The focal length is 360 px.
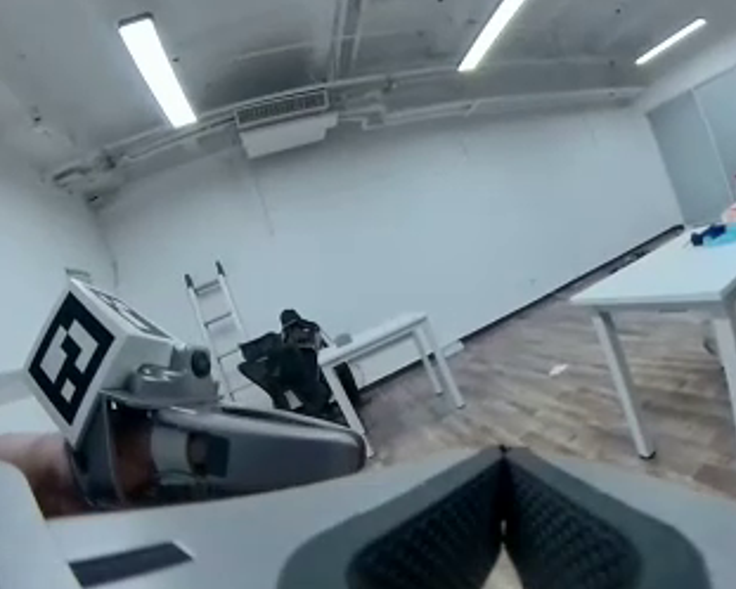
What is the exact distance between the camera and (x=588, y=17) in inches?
136.96

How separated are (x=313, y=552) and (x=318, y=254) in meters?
4.11

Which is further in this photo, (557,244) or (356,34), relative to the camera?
(557,244)

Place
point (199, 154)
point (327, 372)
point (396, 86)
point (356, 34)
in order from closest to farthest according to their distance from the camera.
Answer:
point (327, 372) < point (356, 34) < point (396, 86) < point (199, 154)

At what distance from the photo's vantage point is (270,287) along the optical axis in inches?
159.74

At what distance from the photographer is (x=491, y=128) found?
4.33 m

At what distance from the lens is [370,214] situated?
163.84 inches

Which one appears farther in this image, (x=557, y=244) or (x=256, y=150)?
(x=557, y=244)

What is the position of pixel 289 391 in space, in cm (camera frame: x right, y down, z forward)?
(-66.2, 78.9, 307.2)

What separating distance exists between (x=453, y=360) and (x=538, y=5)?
441.3cm

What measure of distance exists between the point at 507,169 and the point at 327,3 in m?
2.92

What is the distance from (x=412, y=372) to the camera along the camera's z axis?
158.18 inches

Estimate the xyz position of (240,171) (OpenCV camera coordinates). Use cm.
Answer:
(-148.6, -133.4, 408.7)

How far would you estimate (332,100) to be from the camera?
3.66m

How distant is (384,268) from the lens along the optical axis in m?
4.14

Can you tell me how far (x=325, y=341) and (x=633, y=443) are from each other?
8.968ft

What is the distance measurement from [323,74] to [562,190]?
11.341ft

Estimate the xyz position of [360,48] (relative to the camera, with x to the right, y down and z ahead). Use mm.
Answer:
(-255, -2667, 3573)

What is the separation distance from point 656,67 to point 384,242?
5.39 m

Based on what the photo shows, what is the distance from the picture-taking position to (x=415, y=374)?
388.4 centimetres

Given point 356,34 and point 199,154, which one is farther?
point 199,154

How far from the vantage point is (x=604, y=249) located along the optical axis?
4372 millimetres

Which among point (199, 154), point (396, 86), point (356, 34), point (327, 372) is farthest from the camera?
point (199, 154)
